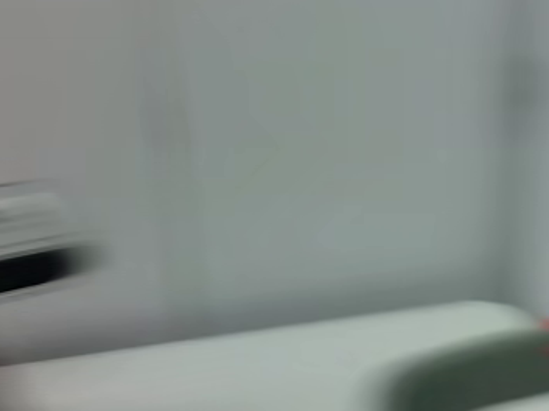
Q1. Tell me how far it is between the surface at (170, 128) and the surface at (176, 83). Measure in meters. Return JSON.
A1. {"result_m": 0.037}

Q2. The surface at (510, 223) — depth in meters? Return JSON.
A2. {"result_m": 0.833}

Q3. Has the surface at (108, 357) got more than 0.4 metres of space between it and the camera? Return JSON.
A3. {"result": true}

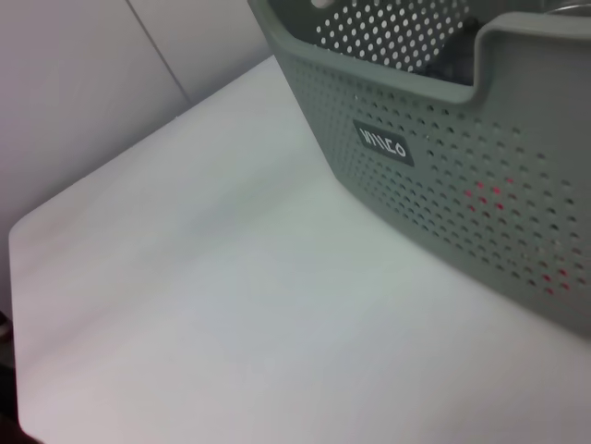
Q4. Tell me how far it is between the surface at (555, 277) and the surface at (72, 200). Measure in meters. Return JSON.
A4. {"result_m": 0.613}

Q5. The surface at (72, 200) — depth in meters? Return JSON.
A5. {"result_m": 0.722}

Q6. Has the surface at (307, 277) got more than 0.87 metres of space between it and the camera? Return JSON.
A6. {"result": false}

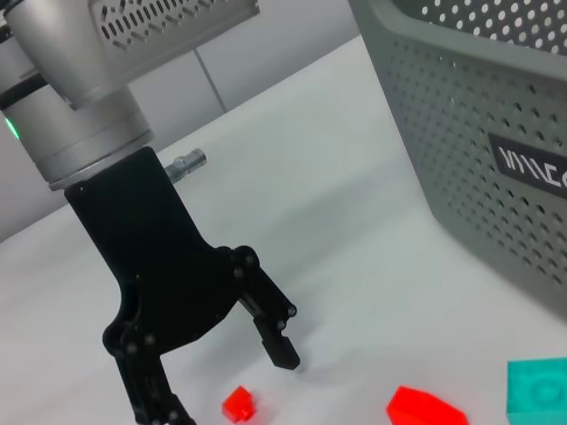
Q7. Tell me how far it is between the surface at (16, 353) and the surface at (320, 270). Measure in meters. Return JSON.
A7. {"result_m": 0.252}

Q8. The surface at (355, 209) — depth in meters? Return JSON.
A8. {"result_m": 0.506}

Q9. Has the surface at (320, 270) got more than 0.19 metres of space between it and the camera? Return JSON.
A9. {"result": true}

